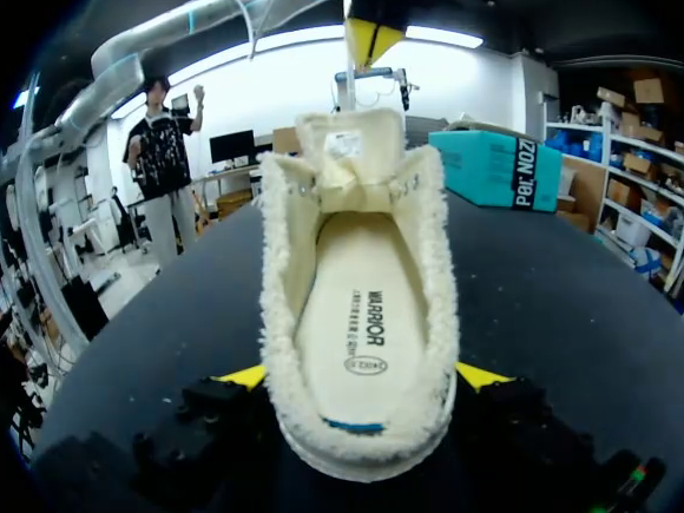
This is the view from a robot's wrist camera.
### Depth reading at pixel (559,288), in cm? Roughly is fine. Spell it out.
Sixteen centimetres.

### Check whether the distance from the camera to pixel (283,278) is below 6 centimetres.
No.

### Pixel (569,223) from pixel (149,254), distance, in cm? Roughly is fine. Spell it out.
Three hundred fifty-six centimetres.

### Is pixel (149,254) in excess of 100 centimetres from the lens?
Yes.

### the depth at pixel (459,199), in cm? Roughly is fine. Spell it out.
Forty-six centimetres.

